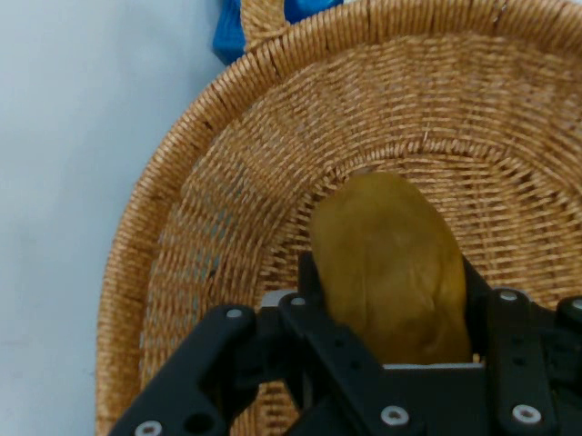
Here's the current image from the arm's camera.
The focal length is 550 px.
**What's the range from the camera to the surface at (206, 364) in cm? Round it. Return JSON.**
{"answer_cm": 12}

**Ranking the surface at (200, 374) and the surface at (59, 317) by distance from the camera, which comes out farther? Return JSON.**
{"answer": "surface at (59, 317)"}

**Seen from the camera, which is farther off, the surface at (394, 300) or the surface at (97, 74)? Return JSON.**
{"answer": "surface at (97, 74)"}

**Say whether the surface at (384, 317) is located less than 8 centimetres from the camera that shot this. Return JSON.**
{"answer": false}

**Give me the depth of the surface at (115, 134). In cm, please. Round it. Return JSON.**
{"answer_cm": 34}

